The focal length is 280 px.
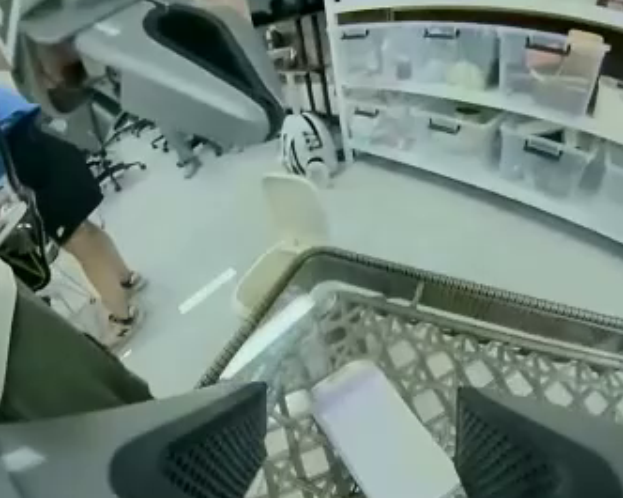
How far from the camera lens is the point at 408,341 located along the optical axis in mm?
285

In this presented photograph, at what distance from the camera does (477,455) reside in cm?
6.7

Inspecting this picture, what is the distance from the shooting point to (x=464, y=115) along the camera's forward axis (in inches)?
46.13

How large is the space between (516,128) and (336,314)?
4.184 ft

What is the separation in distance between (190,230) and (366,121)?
4.170 ft

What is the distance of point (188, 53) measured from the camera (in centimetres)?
11.3

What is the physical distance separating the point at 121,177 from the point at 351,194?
2612mm

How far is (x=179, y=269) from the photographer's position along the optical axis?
148.7cm

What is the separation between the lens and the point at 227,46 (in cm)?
12.2

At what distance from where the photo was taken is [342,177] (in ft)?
5.964

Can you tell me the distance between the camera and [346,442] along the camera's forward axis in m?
0.192

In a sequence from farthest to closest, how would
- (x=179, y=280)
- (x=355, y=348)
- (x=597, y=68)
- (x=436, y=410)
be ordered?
(x=179, y=280), (x=597, y=68), (x=355, y=348), (x=436, y=410)

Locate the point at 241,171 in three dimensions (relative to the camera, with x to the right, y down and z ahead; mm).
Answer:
(-565, -605, 2211)

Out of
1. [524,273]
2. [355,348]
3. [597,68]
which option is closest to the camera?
[355,348]

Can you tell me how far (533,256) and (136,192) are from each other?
9.727ft

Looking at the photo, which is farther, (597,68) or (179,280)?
(179,280)

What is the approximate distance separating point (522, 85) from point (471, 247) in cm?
73.8

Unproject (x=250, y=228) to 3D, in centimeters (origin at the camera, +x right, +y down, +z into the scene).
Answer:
(-34.9, -11.7, 161.8)

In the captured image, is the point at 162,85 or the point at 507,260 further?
the point at 507,260

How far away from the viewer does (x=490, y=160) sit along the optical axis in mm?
1221

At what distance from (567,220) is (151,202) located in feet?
9.351

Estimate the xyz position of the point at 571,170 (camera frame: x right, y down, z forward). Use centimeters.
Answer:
(105.9, -33.7, 84.7)

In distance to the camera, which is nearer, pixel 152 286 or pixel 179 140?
pixel 152 286
